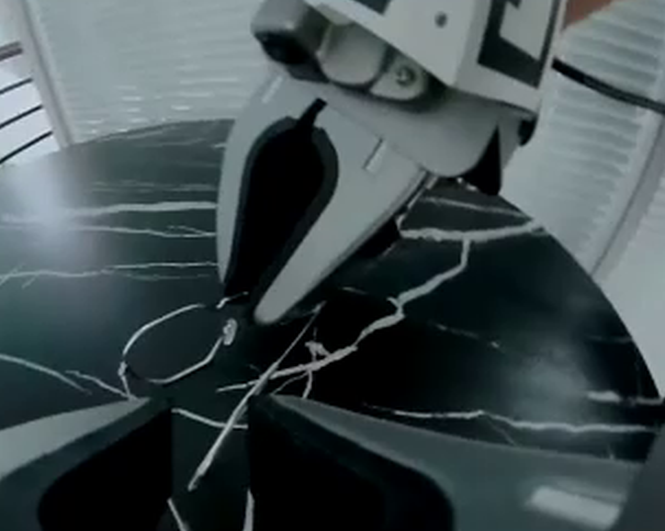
Estimate depth: pixel 396,288.
A. 46.6cm B. 22.7cm
B
Along the viewing direction, how far away is pixel 139,277?
A. 56.2cm B. 34.5cm C. 21.2cm
C
Estimate the camera's range to pixel 227,501.
A. 12.6cm B. 6.9cm
A
Guess how far pixel 387,448 is from the lens.
A. 15.7cm B. 7.5cm C. 33.2cm
B
What's the 3D distance pixel 227,501 to pixel 387,448?
A. 4.6cm B. 3.2cm C. 9.7cm D. 6.7cm
C
Distance of pixel 84,323 from camera < 40cm?
A. Yes B. No
A
Pixel 91,347 and pixel 47,404: which is further from the camera?
A. pixel 47,404 B. pixel 91,347
B
